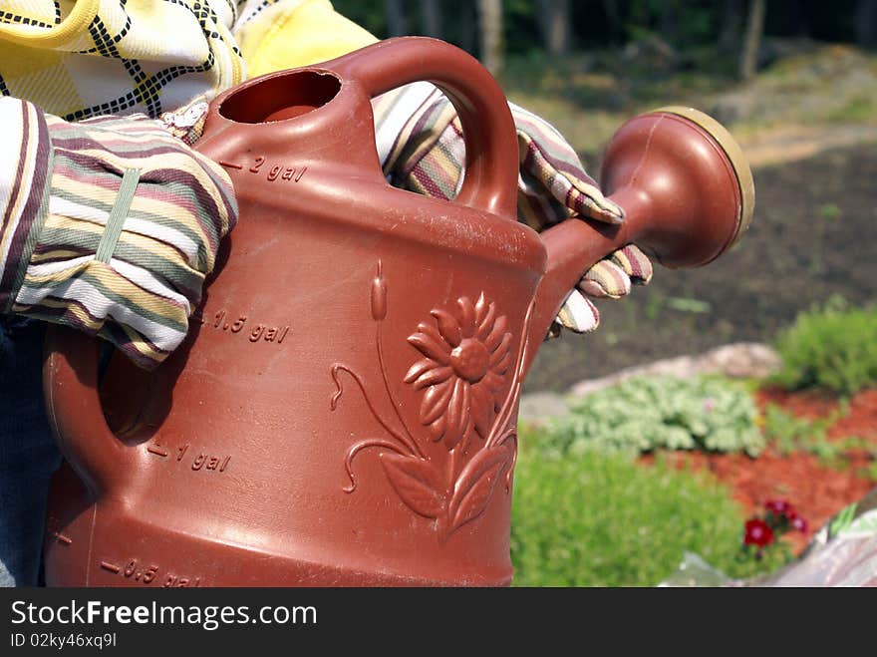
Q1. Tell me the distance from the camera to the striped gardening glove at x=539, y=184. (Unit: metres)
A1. 0.826

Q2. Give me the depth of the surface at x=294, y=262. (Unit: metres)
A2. 0.706

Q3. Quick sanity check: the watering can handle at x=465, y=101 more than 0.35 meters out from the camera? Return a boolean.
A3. True

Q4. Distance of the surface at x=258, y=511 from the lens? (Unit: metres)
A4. 0.701

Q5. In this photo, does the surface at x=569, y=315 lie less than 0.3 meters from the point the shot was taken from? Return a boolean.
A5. False

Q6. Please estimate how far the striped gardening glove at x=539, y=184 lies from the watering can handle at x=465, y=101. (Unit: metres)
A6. 0.089

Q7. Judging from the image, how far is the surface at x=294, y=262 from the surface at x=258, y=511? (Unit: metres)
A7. 0.104

